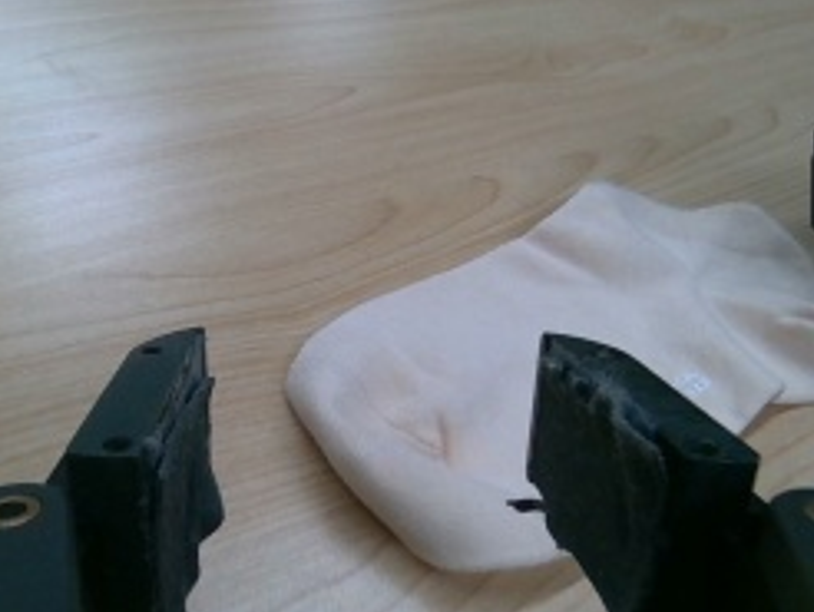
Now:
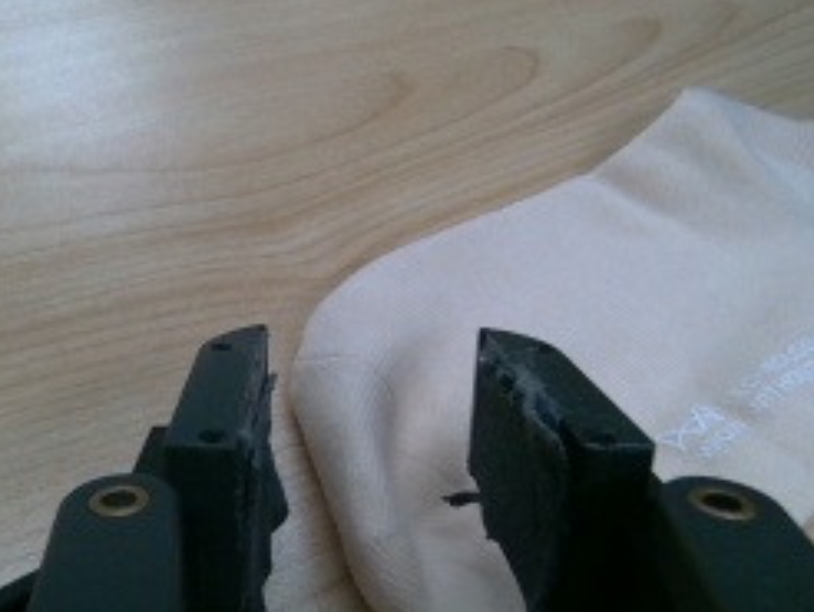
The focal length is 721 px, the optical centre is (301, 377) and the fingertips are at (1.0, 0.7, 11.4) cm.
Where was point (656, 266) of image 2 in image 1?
[575, 314]
